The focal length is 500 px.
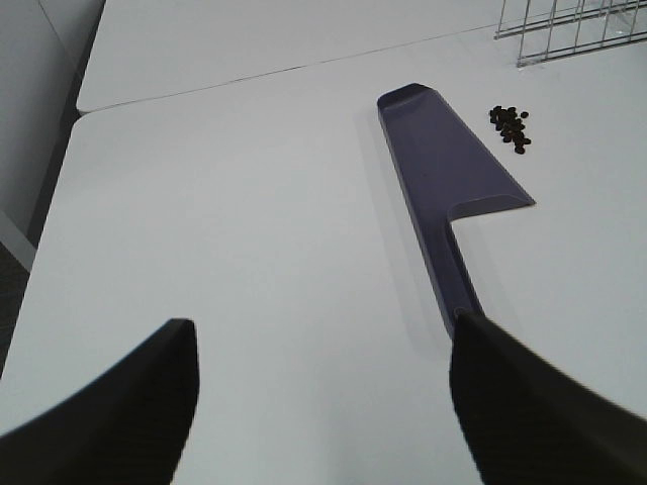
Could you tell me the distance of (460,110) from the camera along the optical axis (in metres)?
0.577

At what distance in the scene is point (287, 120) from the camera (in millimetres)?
610

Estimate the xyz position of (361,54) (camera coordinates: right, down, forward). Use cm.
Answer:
(5.4, -22.8, 68.4)

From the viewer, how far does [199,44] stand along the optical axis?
76.3 cm

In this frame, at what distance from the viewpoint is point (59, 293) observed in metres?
0.486

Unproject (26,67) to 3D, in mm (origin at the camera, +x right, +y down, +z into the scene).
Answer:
(-410, -213, 700)

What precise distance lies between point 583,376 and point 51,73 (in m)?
0.789

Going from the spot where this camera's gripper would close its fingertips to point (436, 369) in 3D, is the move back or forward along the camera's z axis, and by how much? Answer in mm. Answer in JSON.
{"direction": "forward", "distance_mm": 243}

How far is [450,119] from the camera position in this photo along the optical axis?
56.3 centimetres

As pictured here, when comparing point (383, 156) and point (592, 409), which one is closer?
point (592, 409)

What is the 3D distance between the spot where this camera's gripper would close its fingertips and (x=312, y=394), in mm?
270

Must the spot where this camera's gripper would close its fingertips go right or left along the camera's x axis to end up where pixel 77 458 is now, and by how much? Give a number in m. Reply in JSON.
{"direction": "left", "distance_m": 0.032}

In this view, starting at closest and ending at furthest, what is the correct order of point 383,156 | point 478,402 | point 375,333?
point 478,402 → point 375,333 → point 383,156

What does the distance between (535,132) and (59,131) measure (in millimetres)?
649

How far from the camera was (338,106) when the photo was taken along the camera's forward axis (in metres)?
0.615

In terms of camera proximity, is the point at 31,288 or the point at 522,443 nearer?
the point at 522,443

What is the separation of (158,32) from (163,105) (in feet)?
0.685

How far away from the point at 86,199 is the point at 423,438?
0.442 metres

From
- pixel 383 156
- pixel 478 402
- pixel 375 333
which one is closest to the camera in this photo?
pixel 478 402

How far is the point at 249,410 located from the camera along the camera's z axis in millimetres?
374

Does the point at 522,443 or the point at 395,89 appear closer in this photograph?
the point at 522,443

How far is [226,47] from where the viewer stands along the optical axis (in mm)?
747

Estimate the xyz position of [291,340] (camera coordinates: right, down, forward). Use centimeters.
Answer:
(-2.5, 9.7, 40.6)

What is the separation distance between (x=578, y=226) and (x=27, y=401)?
488 mm

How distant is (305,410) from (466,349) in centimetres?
28.2

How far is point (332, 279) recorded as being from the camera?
0.441 metres

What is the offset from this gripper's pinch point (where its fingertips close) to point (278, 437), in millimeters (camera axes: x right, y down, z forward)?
(-31, 122, 236)
